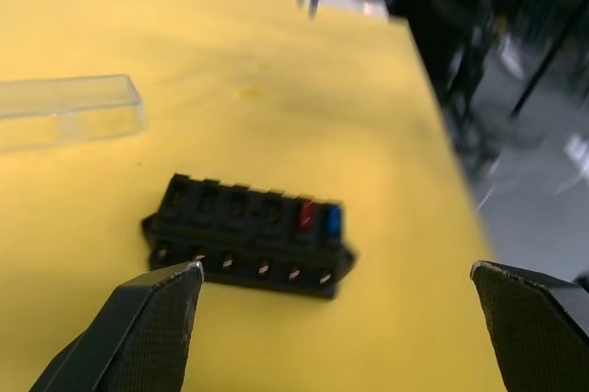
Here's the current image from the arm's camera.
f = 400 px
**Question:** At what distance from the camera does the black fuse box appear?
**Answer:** Roughly 6.8 inches

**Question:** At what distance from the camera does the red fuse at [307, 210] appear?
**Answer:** Roughly 7.2 inches

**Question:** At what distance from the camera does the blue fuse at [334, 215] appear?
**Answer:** Roughly 7.3 inches

